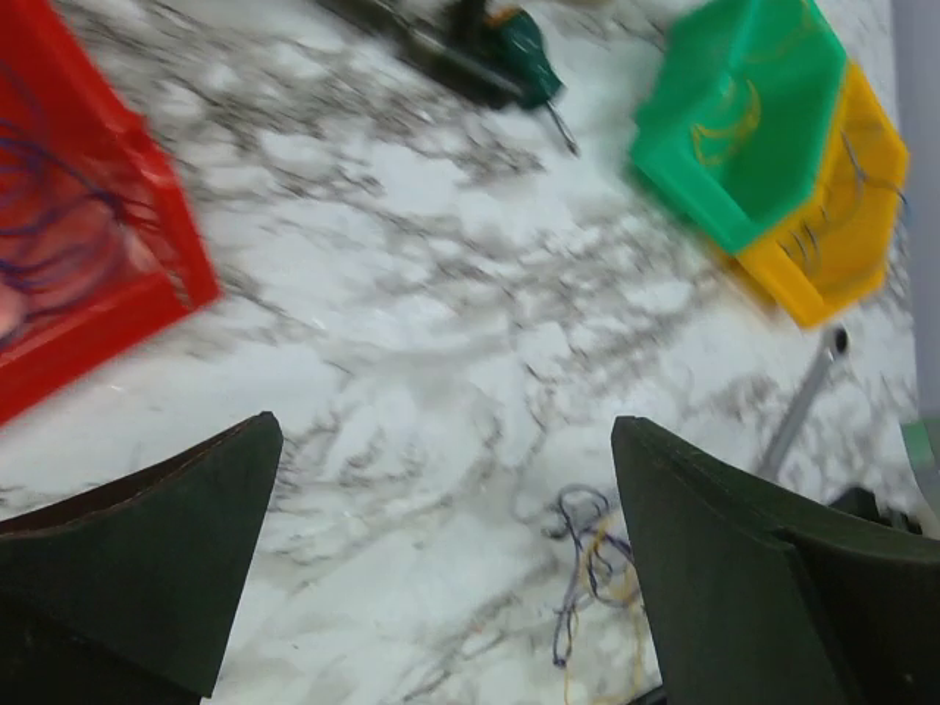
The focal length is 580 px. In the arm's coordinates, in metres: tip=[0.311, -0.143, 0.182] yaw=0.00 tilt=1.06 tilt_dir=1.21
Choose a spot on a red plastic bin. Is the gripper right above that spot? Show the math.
Red plastic bin: at (96, 132)
Where the gripper would land: (285, 419)
Gap right in the picture ≈ -0.084 m
Gap up in the picture ≈ 0.102 m
Picture right, in the arm's axes = (cos(yaw), sin(yaw)) = (cos(0.00), sin(0.00)) = (1.000, 0.000)
Picture up, in the arm's axes = (-sin(yaw), cos(yaw)) = (0.000, 1.000)
Move = gap right * picture right + gap up * picture up = -0.084 * (1.000, 0.000) + 0.102 * (0.000, 1.000) = (-0.084, 0.102) m
New position = tip + move = (0.311, -0.143) + (-0.084, 0.102) = (0.227, -0.041) m
Distance to move = sqrt((-0.084)^2 + 0.102^2) = 0.132 m
Lined up (within 0.02 m)? 0.132 >= 0.02, so no
